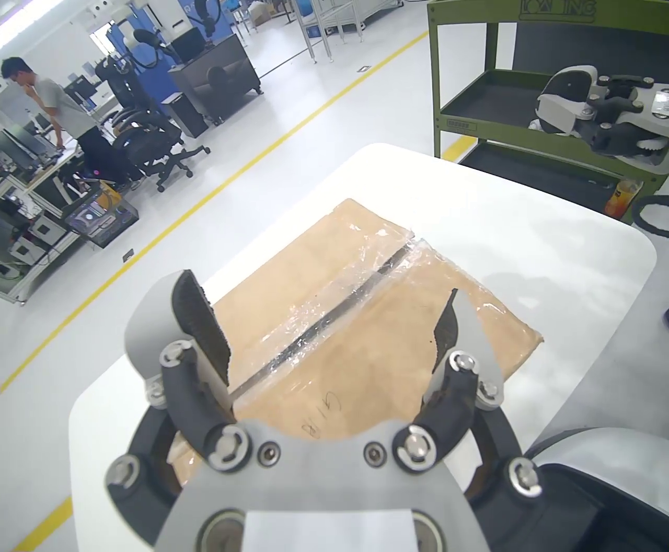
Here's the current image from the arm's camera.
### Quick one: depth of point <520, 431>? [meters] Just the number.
0.27

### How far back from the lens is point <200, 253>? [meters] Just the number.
1.74

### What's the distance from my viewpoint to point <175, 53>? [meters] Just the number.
2.57

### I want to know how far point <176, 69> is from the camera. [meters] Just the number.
2.58

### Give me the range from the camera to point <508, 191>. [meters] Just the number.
0.43

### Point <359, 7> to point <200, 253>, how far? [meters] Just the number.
3.63

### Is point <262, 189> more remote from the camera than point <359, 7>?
Nope

